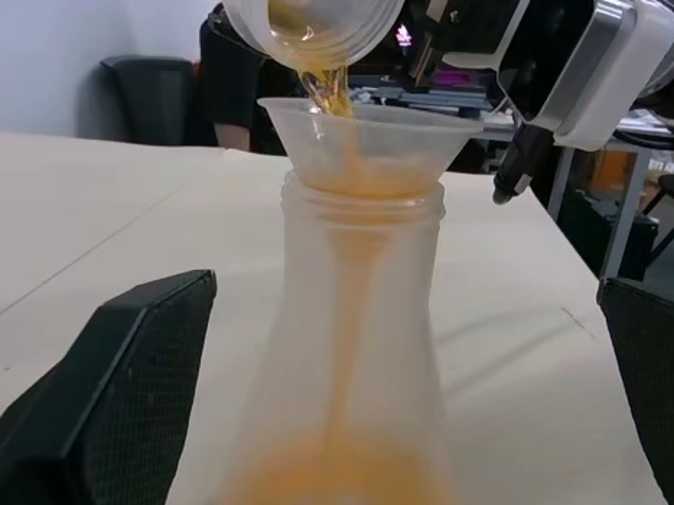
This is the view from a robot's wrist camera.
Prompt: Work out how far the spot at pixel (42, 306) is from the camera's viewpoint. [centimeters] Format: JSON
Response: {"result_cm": 36.8}

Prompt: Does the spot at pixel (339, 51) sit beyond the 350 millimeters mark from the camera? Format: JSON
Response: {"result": false}

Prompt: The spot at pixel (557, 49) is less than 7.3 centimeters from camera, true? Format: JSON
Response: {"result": false}

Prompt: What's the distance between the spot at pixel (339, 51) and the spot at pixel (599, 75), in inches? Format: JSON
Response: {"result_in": 3.1}

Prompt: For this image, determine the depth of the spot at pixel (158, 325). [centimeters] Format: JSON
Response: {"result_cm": 7.6}

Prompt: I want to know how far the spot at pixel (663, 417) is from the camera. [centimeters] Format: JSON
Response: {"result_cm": 7.8}

